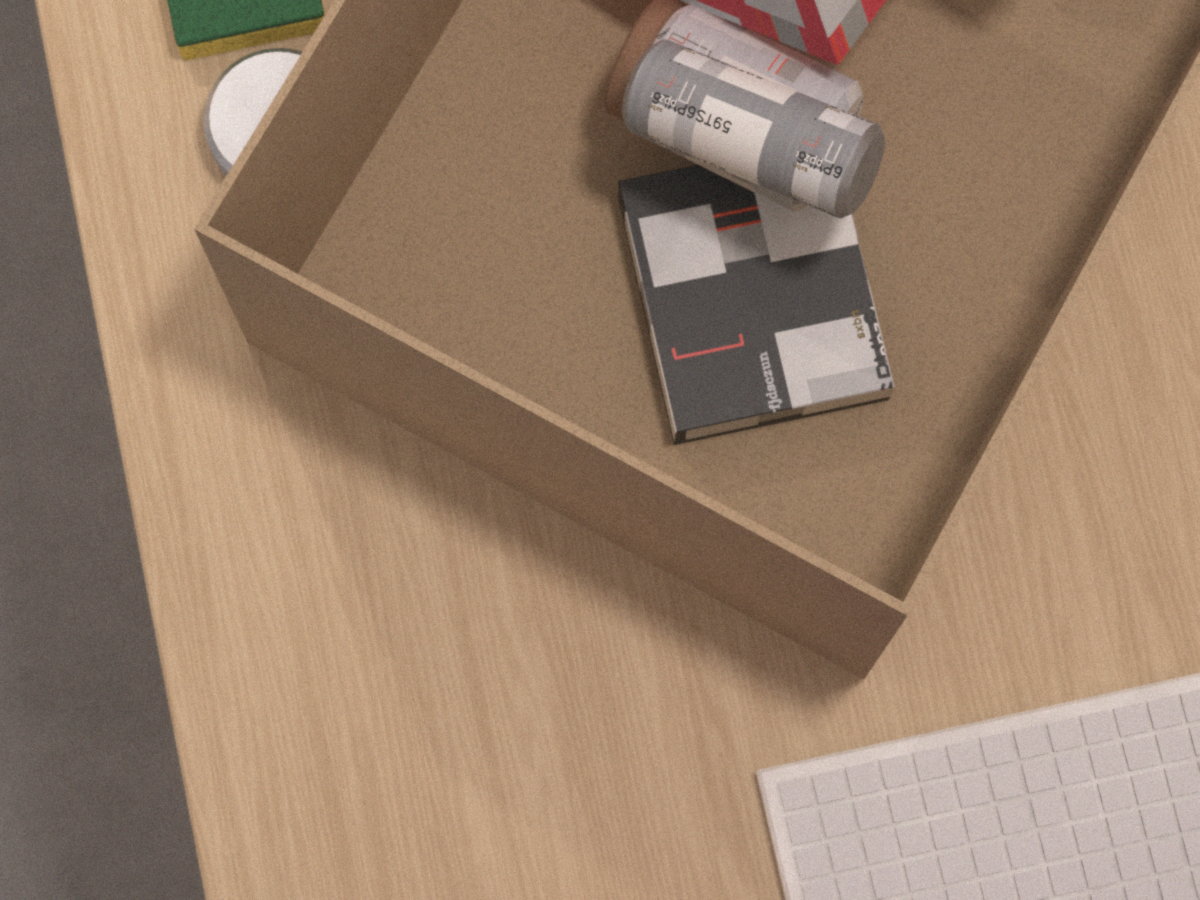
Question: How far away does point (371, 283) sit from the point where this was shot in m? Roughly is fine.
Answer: 1.6

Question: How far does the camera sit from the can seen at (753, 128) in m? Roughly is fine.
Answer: 1.4

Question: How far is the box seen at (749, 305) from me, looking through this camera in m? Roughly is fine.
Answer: 1.6

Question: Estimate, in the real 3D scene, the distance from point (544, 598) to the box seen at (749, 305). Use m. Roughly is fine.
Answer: 0.2

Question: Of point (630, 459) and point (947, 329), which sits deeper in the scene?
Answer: point (947, 329)

